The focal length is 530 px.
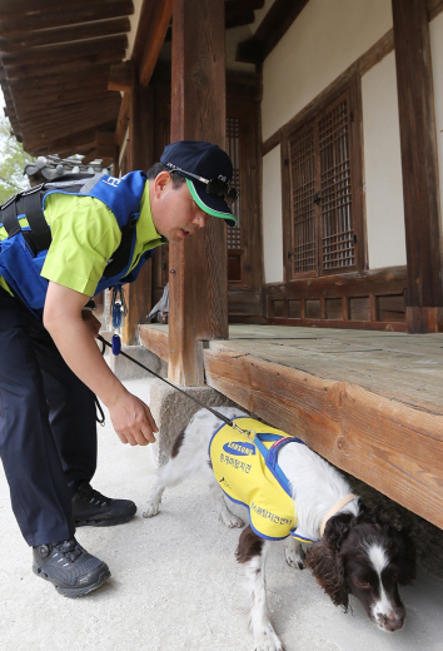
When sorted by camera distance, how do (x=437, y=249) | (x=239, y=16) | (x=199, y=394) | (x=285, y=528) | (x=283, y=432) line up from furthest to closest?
(x=239, y=16) → (x=437, y=249) → (x=199, y=394) → (x=283, y=432) → (x=285, y=528)

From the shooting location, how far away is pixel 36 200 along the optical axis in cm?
179

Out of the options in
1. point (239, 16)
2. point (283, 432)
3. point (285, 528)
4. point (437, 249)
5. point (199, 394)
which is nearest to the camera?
point (285, 528)

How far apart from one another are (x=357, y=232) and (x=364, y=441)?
11.4ft

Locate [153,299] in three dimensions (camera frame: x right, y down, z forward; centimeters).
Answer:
(-80, -31, 617)

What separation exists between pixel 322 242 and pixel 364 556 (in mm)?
4064

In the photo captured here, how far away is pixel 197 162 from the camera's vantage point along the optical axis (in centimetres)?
178

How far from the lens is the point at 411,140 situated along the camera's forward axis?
375cm

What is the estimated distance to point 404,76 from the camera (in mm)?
3731

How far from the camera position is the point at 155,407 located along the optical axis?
3130mm

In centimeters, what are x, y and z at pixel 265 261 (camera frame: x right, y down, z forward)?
(54, -81, 656)

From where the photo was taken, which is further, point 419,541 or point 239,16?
point 239,16

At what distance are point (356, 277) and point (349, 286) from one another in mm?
135

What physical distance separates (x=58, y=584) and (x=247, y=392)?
1.03m

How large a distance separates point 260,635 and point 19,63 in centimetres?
548

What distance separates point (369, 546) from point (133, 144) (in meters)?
5.14

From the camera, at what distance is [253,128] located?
6608 mm

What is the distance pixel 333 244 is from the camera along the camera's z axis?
5179 mm

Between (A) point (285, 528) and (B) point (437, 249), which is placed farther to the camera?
(B) point (437, 249)

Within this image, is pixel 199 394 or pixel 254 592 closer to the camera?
pixel 254 592

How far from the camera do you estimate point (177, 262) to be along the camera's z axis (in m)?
2.92

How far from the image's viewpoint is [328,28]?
16.5 feet

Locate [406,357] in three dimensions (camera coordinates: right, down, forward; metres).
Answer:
(0.78, 0.13, 2.35)
